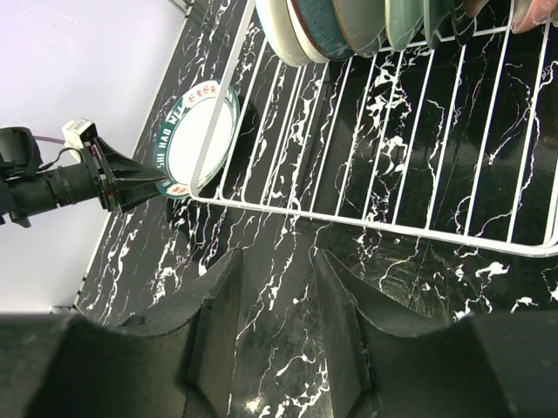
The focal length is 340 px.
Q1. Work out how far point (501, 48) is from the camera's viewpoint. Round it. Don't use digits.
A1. thirty-one centimetres

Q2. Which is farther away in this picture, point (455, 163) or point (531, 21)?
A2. point (455, 163)

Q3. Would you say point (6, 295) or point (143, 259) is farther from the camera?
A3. point (6, 295)

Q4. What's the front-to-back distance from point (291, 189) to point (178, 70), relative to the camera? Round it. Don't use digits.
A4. twenty-five centimetres

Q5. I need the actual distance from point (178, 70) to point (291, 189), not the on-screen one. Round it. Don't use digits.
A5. forty-one centimetres

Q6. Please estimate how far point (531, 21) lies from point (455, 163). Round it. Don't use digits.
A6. twelve centimetres

